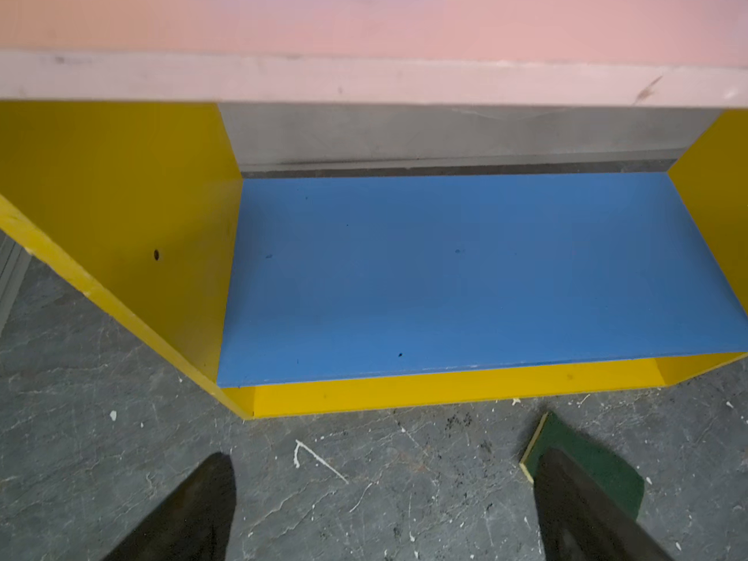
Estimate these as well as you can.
Prompt: The green sponge at (x=612, y=474) left of the jaws?
A) No B) Yes
Response: A

Prompt: Quick check: if the gripper pushes 0.29 m straight ahead, do the fingertips stop short of the green sponge at (x=612, y=474)?
A) Yes B) No
Response: B

